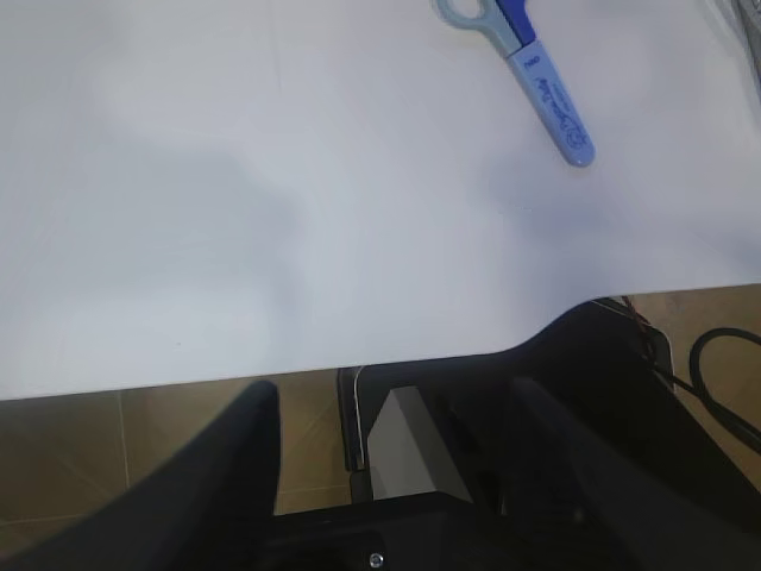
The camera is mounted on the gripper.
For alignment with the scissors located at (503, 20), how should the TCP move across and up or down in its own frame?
You'd move 6 centimeters to the right and 8 centimeters up.
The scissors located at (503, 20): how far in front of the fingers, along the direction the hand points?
22 centimeters along the approach axis.
